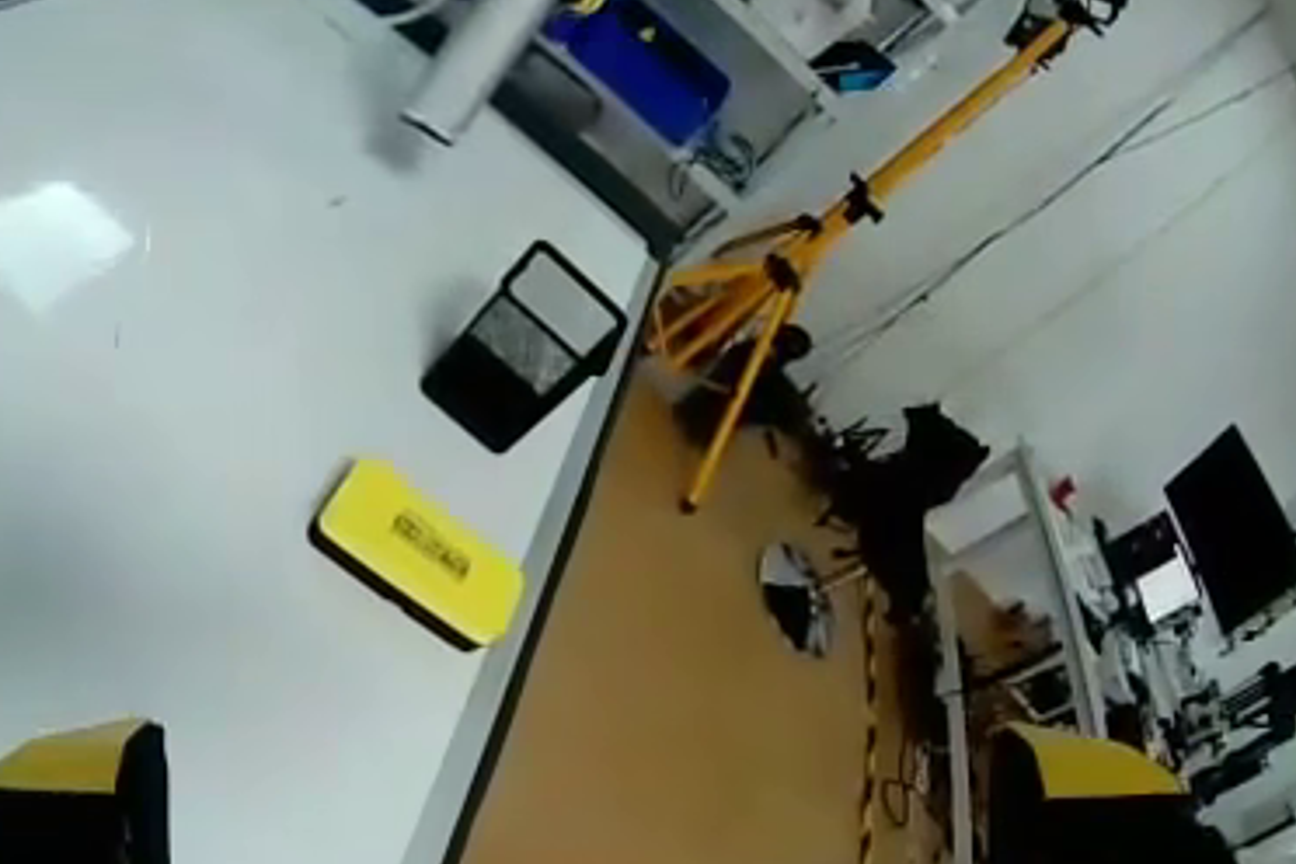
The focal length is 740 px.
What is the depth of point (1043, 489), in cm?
196.9
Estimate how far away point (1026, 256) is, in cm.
229.5
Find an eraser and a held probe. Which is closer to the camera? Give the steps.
Eraser: pixel (416, 555), depth ≈ 35.3 cm
Held probe: pixel (468, 40), depth ≈ 44.3 cm
Compare the depths: 35.3 < 44.3
Closer to the camera: eraser
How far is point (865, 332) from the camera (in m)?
2.65
